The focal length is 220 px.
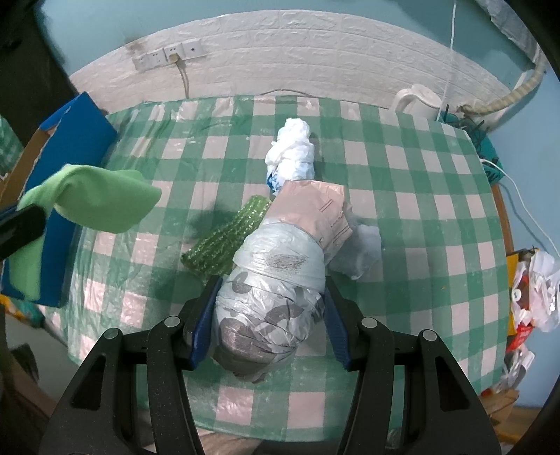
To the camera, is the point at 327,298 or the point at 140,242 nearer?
the point at 327,298

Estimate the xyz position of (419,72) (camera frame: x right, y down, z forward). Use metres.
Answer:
(0.547, -0.566, 0.498)

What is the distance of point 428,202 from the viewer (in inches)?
8.48

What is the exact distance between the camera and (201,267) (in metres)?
0.195

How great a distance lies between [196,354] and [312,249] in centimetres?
6.8

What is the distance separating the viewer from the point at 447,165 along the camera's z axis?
0.224 metres

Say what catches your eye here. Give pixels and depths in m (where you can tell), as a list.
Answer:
- green cloth (95,195)
- table (420,195): 0.220 m

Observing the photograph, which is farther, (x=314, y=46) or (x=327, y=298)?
(x=314, y=46)

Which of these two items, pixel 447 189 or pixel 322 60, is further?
pixel 322 60

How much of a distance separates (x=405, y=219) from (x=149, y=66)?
40.34 inches

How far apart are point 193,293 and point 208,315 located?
0.122 meters

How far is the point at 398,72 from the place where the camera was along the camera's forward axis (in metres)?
0.537

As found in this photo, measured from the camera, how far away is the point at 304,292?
92mm

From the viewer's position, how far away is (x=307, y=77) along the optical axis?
2.195 ft

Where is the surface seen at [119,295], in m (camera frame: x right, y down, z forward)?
(-0.166, 0.076, 0.186)

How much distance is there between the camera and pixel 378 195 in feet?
0.742

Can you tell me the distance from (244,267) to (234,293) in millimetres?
12

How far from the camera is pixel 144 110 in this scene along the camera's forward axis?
0.275m
